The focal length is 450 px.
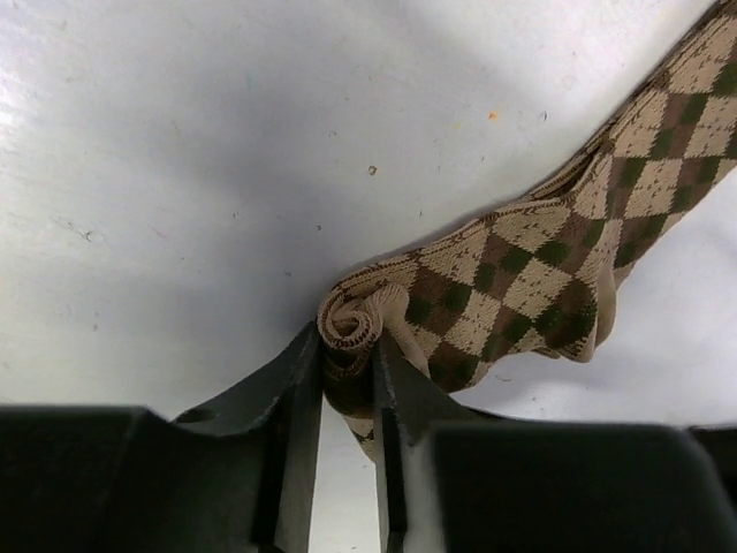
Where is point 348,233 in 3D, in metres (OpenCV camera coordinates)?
(-0.006, -0.014, 0.140)

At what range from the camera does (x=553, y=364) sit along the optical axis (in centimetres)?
23.8

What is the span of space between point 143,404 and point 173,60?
0.103 meters

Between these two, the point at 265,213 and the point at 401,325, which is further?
the point at 401,325

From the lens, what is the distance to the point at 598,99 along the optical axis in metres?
0.156

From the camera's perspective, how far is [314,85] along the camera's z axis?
113mm

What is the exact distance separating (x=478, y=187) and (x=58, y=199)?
0.121 meters

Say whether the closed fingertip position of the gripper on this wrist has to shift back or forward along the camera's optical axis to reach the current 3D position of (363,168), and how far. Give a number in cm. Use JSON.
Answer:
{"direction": "back", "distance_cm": 1.8}

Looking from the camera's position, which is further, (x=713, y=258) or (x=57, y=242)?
(x=713, y=258)

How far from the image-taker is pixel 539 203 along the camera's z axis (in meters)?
0.159

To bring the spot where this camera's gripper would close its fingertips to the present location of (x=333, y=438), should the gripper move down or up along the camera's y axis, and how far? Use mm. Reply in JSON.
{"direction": "down", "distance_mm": 49}

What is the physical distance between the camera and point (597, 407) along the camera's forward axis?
11.48 inches

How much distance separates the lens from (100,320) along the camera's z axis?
0.395 feet

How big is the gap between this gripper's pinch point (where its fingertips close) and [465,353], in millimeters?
57

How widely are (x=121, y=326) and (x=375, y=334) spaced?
7.3 centimetres

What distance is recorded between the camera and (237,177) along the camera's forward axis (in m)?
0.117

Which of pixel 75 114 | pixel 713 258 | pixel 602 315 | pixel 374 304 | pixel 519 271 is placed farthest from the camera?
pixel 713 258

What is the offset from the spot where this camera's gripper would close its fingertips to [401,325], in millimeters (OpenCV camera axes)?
(18, -2, 8)

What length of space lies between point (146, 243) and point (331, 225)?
0.167 feet

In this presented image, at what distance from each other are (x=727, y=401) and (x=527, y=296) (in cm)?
37.4

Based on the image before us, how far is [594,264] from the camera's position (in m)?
0.178

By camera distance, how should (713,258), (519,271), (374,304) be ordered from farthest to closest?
(713,258) > (519,271) > (374,304)

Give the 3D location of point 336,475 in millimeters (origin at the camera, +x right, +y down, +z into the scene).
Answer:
(-14, 89, 204)

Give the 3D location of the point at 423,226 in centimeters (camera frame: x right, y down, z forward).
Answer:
(1.9, -1.8, 15.2)

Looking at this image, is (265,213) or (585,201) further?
(585,201)

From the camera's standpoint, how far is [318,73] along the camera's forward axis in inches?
4.40

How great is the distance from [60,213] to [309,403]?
0.253 feet
